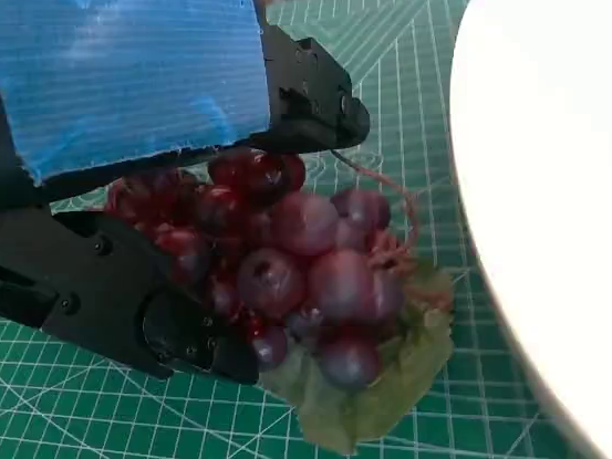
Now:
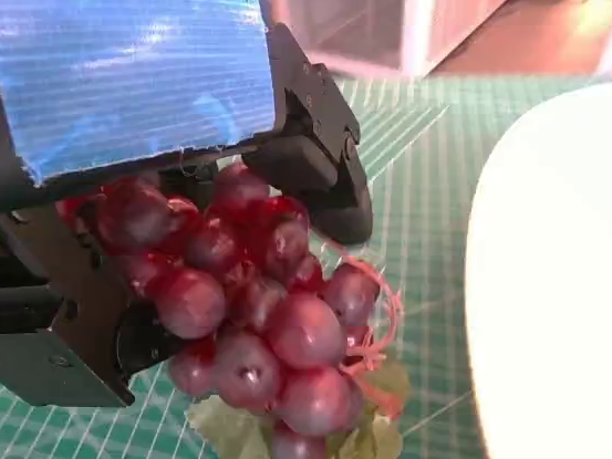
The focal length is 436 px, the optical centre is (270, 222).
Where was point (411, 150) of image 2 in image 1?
[397, 44]
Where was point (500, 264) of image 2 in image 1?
[489, 110]
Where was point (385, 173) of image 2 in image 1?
[375, 71]
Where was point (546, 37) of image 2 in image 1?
out of view
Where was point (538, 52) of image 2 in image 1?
out of view
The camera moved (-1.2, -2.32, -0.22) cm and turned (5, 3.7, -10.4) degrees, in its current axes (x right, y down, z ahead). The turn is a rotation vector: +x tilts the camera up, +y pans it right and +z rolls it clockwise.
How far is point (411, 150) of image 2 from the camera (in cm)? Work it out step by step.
In image 1: (397, 44)
Lens distortion: small
Without the rotation = (397, 44) rotated by (-5, -3.7, 10.4) degrees = (389, 111)
Disparity in y = 111 - 150 = -39 px
Pixels from centre = 111 - 222 = -111 px
Depth = (focal length · move down - pixels from centre · move ahead) / disparity = (436 · (-2.32) - (-111) · (-0.22)) / (-39) = (-1011.52 - 24.42) / (-39) = -1035.94 / (-39) = 26.6 cm
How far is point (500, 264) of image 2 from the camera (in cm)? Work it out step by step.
In image 1: (489, 110)
Lens distortion: small
Without the rotation = (489, 110) rotated by (-5, -3.7, 10.4) degrees = (464, 189)
Disparity in y = 189 - 264 = -75 px
Pixels from centre = 189 - 222 = -33 px
Depth = (focal length · move down - pixels from centre · move ahead) / disparity = (436 · (-2.32) - (-33) · (-0.22)) / (-75) = (-1011.52 - 7.26) / (-75) = -1018.78 / (-75) = 13.6 cm
